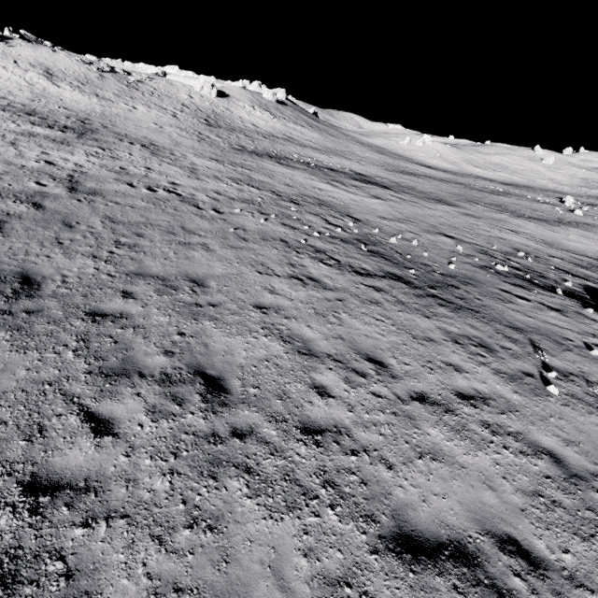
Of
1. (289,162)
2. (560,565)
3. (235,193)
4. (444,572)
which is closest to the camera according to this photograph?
(444,572)

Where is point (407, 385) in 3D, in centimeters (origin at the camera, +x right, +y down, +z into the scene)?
(265, 210, 727)

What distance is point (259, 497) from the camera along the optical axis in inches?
180

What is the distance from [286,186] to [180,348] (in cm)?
1853

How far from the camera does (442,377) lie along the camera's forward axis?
25.5ft

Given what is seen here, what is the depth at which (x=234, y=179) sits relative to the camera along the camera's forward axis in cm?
2102

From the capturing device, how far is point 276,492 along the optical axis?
4.67 meters

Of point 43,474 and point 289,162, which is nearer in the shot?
point 43,474

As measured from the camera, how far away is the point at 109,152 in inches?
792

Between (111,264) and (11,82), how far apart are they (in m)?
40.0

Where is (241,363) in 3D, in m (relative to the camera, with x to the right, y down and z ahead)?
(-1.31, 1.48, 6.81)

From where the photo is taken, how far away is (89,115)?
2952cm

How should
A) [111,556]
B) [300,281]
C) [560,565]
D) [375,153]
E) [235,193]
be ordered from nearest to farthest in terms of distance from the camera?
[111,556] < [560,565] < [300,281] < [235,193] < [375,153]

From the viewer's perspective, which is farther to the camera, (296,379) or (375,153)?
(375,153)

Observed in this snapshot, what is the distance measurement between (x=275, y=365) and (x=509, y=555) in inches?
200

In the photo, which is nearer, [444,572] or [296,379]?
[444,572]

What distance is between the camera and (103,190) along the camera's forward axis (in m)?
14.5

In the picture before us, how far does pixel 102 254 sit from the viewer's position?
31.7ft

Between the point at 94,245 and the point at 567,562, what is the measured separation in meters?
13.7

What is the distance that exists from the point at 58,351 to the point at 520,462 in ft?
31.6

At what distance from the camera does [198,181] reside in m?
18.8

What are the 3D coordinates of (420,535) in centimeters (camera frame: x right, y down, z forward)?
(185, 362, 457)

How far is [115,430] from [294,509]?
3.20 meters
